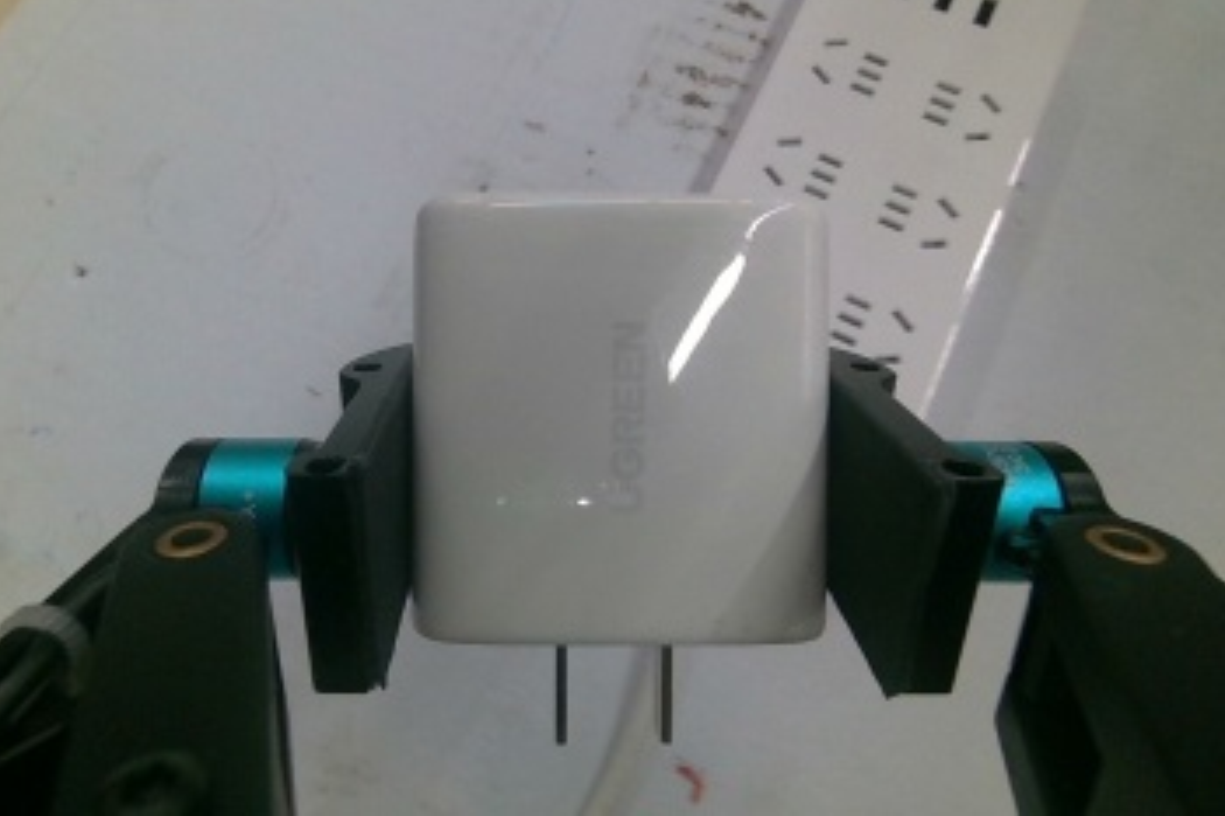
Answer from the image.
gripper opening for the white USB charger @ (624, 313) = 5.0 cm
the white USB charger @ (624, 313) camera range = 9.2 cm
